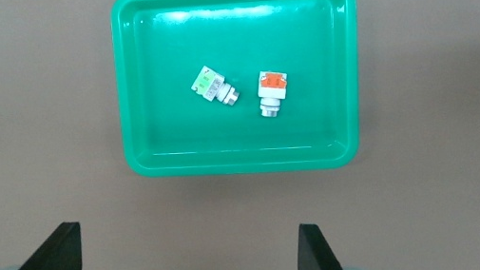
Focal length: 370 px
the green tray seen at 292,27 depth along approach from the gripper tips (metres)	0.370
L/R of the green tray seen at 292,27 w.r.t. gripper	right
